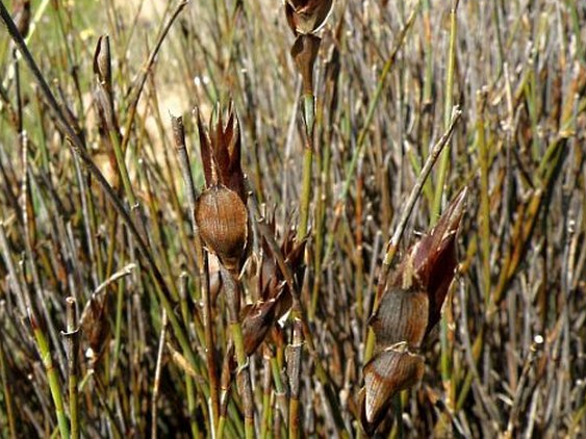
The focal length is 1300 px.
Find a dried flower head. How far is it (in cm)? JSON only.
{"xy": [410, 314], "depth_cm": 25.4}
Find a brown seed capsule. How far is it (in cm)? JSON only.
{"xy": [435, 259], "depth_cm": 25.3}
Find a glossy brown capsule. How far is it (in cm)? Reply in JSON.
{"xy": [223, 225], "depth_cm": 25.7}
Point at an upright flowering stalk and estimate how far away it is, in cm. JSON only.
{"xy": [305, 27], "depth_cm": 27.9}
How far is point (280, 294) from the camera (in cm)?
27.5
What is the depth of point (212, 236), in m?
0.26
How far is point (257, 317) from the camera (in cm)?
27.1
